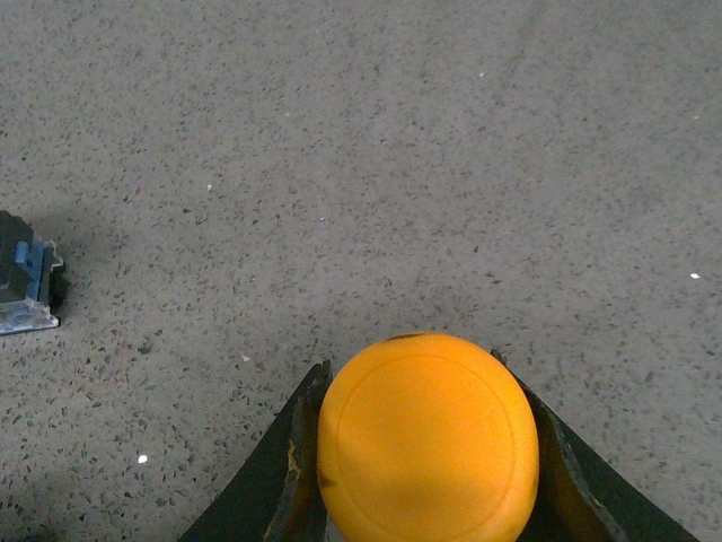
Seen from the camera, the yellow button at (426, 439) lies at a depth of 72 mm.
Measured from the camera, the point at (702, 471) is 170 mm away.
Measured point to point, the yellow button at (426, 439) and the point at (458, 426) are 6 mm apart.
